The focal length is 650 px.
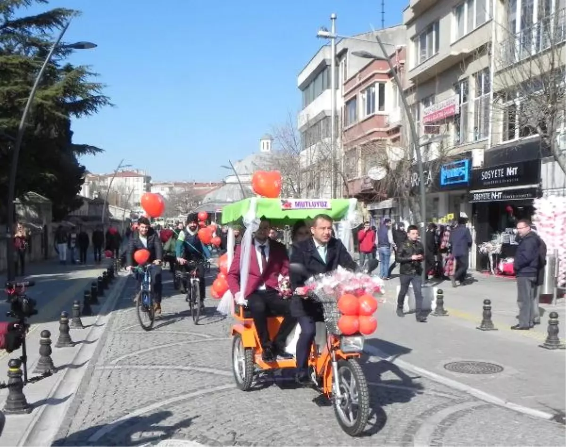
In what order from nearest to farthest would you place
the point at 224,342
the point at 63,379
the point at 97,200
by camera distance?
1. the point at 63,379
2. the point at 224,342
3. the point at 97,200

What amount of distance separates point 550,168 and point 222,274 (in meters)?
11.4

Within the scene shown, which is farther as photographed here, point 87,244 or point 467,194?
point 87,244

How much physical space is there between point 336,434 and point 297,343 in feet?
3.66

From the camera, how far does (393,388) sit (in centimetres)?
732

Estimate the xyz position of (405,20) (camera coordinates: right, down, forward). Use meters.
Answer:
(5.66, -9.40, 30.23)

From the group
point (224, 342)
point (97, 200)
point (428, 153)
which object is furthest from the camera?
point (97, 200)

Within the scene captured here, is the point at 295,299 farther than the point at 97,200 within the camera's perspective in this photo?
No

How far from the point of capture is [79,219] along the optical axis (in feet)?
202

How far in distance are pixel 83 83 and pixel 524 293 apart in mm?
19002

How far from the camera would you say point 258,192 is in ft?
29.3

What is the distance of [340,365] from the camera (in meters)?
5.85

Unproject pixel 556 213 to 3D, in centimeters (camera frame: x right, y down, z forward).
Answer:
(633, -23, 1509)

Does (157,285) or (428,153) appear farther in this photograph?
(428,153)

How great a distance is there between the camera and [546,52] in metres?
15.4

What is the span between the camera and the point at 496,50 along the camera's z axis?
18906mm

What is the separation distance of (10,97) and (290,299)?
1952 centimetres

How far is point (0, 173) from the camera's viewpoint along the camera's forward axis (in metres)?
24.9

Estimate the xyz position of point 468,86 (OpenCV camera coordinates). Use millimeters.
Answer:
(6779, -5021, 23859)

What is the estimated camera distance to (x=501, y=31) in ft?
68.5

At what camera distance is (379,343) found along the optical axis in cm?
1023

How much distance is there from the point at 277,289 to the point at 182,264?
620 centimetres

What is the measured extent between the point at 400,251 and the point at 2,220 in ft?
75.6
